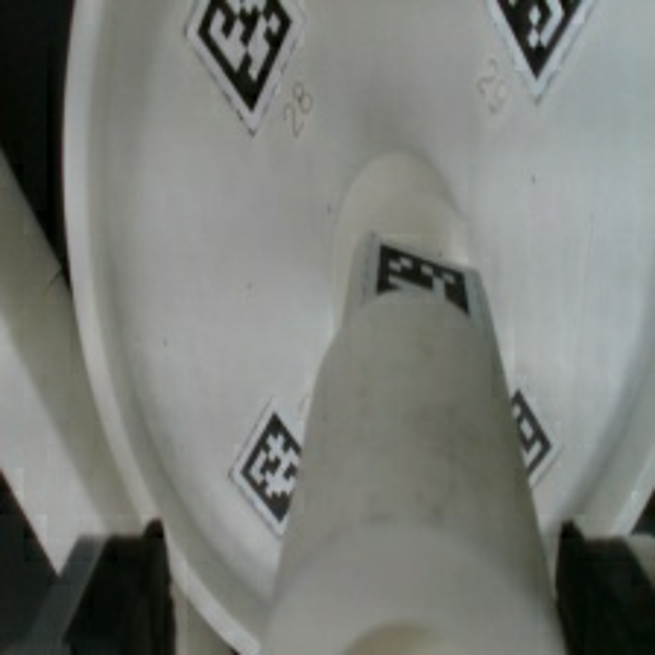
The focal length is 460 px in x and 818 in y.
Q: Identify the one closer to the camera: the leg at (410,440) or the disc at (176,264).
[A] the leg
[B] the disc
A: A
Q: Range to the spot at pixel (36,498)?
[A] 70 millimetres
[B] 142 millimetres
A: B
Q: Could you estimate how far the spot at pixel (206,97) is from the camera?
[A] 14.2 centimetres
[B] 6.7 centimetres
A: A
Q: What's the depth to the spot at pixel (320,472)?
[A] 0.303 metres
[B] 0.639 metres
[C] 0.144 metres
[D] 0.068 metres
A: D
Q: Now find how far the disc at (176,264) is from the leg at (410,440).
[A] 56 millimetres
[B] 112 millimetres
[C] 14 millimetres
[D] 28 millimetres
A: B
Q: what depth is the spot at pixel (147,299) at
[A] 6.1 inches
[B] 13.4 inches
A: A
